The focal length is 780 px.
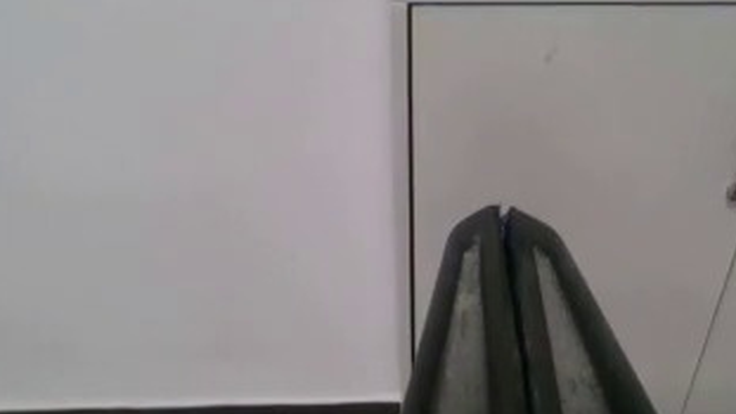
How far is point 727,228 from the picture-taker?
53.7 cm

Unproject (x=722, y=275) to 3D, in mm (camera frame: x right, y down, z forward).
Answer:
(271, 52, 566)

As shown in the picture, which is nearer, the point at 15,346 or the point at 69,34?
the point at 69,34

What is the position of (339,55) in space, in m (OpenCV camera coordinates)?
(-0.025, -0.144, 0.762)

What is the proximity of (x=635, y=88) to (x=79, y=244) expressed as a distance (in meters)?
0.661

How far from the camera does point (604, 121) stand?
1.581 ft

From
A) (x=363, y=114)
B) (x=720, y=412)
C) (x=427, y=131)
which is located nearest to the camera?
(x=427, y=131)

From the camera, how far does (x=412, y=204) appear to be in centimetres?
50.9

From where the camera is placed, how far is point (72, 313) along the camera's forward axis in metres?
0.963

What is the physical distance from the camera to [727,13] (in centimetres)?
44.3

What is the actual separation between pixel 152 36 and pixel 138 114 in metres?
0.087

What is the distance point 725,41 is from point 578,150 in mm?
108

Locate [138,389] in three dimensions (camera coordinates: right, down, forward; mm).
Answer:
(-302, 243, 1042)

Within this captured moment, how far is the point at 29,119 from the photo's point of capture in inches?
31.90

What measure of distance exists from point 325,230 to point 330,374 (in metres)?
0.243

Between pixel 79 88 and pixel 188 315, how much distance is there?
12.14 inches

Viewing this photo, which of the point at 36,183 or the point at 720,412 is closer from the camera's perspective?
the point at 720,412

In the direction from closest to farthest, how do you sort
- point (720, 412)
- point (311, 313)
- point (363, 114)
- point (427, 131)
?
point (427, 131) < point (720, 412) < point (363, 114) < point (311, 313)

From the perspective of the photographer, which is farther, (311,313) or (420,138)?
(311,313)

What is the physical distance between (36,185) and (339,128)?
1.082 ft

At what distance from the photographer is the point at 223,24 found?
0.750 metres

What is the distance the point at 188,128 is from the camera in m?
0.813

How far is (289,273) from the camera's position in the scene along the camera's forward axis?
3.028 feet
